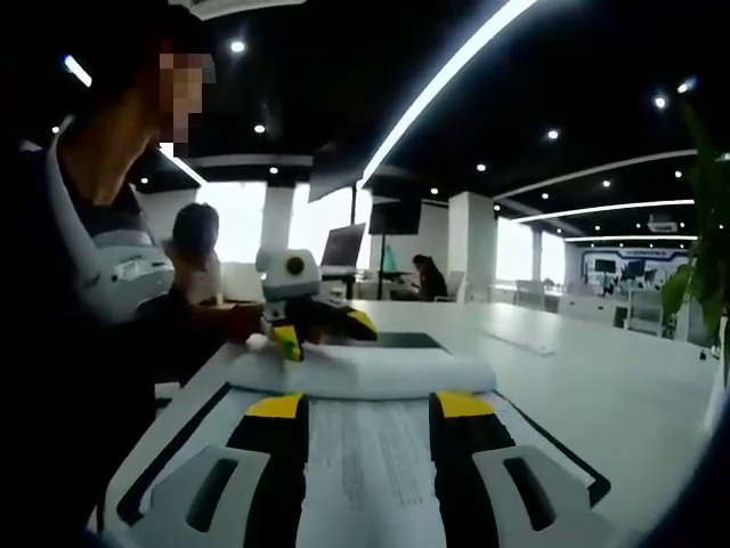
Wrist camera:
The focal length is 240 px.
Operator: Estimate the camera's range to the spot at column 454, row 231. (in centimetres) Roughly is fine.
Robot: 477 cm
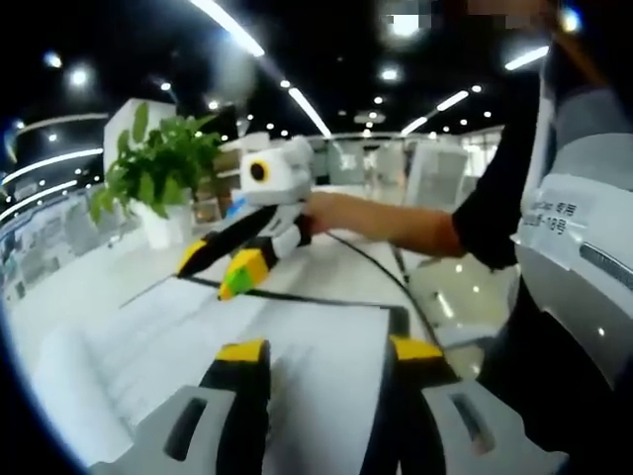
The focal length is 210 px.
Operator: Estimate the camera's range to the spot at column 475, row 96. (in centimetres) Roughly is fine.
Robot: 215 cm
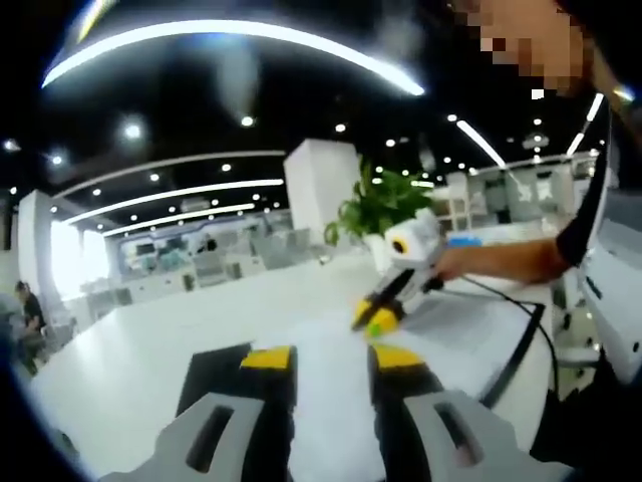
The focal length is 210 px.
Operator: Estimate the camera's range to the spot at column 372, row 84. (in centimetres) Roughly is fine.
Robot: 231 cm
